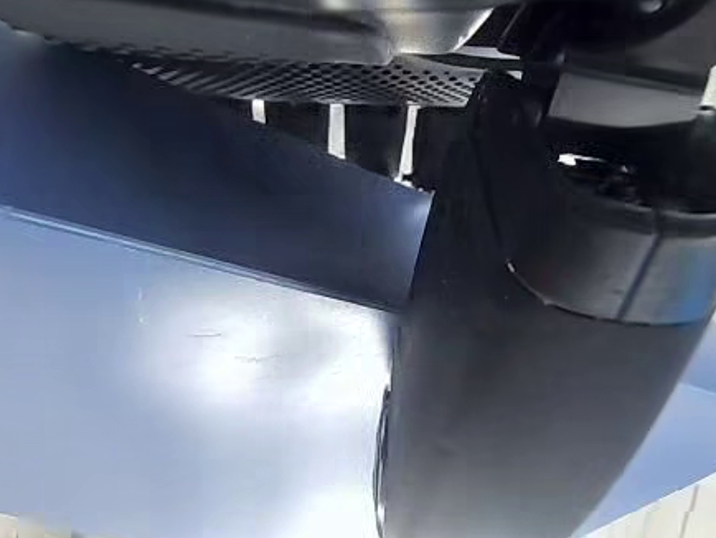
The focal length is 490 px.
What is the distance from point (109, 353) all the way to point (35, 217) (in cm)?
3.2

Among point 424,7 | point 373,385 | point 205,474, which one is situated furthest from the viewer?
point 205,474

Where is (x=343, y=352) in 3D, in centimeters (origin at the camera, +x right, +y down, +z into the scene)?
(-0.3, 1.6, 9.4)

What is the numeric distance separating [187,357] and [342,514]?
88 millimetres

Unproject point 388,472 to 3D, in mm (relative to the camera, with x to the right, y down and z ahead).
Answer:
(5, 34, 83)

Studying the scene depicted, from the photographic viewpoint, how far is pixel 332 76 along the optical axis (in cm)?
8.6

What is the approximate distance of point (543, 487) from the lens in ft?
0.221

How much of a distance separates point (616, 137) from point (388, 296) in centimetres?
4.6

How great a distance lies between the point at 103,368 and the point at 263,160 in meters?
0.054

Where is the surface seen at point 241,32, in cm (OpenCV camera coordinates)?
(-1.4, -2.9, 6.1)

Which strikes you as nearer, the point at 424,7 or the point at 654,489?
the point at 424,7

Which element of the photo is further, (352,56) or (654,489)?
(654,489)

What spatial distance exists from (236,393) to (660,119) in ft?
0.294

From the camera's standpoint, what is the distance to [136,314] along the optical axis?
0.091 m

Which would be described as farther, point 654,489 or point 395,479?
point 654,489

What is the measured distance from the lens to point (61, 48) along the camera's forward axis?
0.096 metres

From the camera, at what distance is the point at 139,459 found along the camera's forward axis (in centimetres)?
12.4

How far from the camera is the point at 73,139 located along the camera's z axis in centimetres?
8.8

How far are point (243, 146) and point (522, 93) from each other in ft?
0.201

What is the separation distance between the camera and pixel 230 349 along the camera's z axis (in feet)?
0.312

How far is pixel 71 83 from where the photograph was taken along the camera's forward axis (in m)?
0.093

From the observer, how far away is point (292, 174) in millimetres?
98

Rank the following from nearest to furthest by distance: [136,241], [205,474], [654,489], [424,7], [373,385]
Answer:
[424,7] < [136,241] < [373,385] < [205,474] < [654,489]
